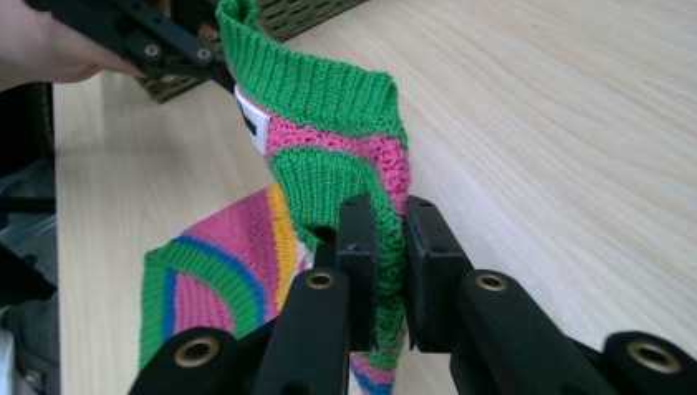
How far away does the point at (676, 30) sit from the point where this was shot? 25.8 centimeters
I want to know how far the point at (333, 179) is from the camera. 12.7 centimeters
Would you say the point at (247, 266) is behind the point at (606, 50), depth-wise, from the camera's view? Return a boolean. false
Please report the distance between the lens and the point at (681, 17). 26.3 centimeters
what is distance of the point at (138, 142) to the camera 32.7 centimeters
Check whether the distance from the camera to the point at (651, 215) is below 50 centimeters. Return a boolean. true
